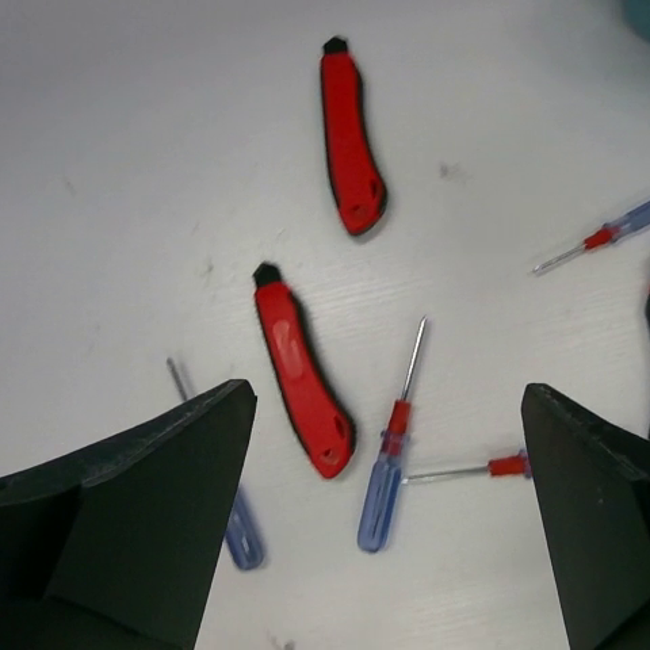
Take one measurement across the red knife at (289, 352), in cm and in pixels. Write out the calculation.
Physical size: about 15.1 cm
Opposite edges: (255, 275), (342, 470)
Size in pixels = sqrt((342 - 255)^2 + (470 - 275)^2) = 214 px
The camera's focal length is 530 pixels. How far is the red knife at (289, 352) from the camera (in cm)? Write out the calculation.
Distance from the camera = focal length * physical size / size in pixels = 530 * 15.1 / 214 = 37.4 cm
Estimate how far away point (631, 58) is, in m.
0.392
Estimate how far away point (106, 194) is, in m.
0.401
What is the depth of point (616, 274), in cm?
37.4
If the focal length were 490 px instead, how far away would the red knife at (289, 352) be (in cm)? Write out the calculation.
Distance from the camera = focal length * physical size / size in pixels = 490 * 15.1 / 214 = 34.6 cm
